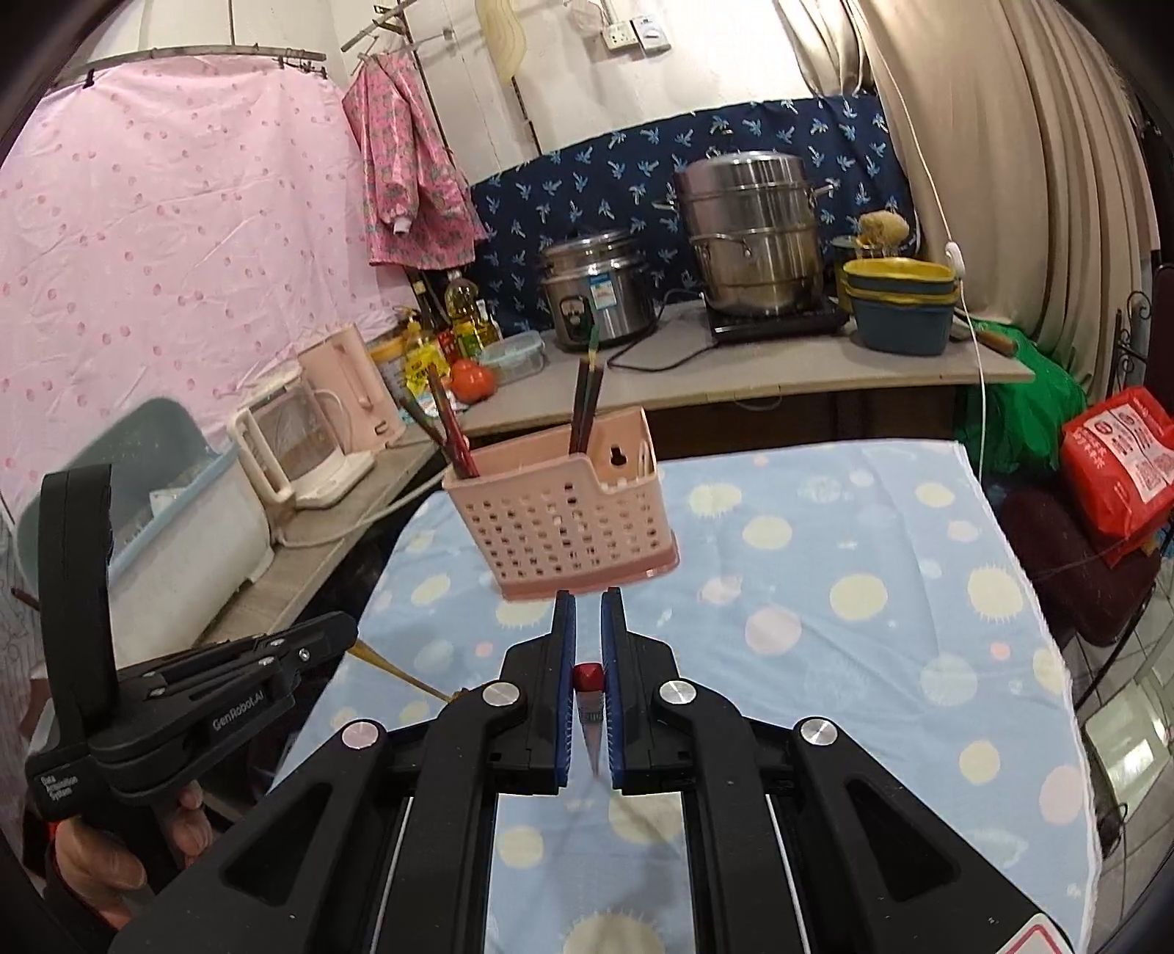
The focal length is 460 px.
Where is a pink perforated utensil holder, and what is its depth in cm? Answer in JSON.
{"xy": [552, 521], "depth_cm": 40.2}
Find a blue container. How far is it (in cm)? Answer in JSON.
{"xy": [899, 329], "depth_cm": 59.8}
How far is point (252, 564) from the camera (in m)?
0.517
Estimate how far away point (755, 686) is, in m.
0.301
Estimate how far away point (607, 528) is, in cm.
40.5
